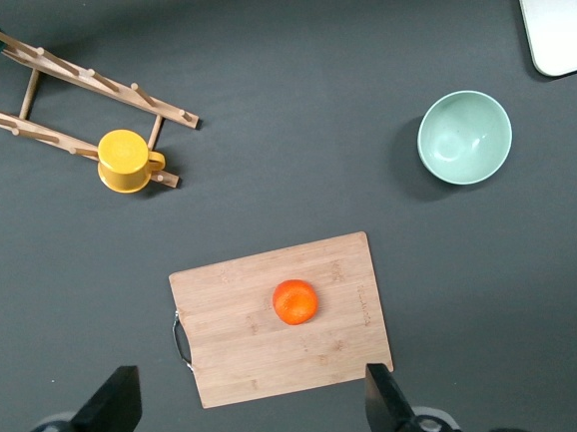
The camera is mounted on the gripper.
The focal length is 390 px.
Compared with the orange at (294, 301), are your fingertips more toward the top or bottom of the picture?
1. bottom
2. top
1

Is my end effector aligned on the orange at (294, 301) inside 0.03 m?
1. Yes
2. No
2

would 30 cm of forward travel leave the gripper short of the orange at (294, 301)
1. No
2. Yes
2

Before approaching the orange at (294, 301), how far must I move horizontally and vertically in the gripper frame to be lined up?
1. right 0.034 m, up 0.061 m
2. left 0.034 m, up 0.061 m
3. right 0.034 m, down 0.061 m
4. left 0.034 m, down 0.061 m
3

